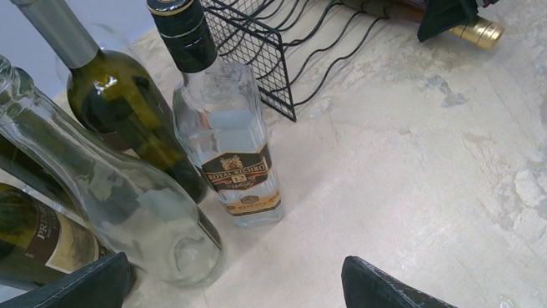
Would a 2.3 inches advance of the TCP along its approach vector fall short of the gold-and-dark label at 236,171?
Yes
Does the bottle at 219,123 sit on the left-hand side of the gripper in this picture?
Yes
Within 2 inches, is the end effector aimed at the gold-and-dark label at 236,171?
No
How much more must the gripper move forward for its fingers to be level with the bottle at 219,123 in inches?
Roughly 5 inches
